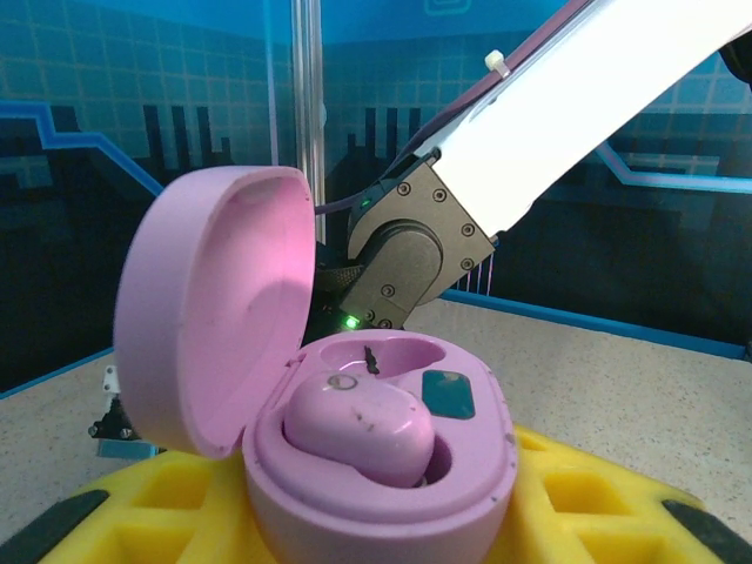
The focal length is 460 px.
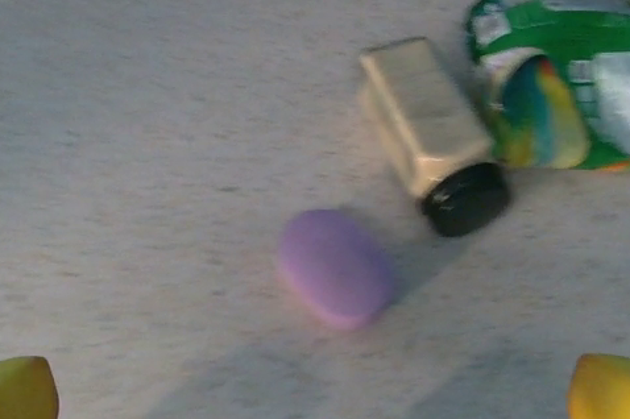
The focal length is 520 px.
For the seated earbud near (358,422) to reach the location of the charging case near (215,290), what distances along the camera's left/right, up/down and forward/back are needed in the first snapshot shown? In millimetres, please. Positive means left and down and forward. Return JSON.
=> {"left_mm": 22, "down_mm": -16, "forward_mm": 11}
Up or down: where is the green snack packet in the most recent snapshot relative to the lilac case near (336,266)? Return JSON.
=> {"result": "up"}
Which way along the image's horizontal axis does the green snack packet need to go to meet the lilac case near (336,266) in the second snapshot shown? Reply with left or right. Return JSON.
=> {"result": "left"}
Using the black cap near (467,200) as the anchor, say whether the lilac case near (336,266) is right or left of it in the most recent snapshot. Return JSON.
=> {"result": "left"}
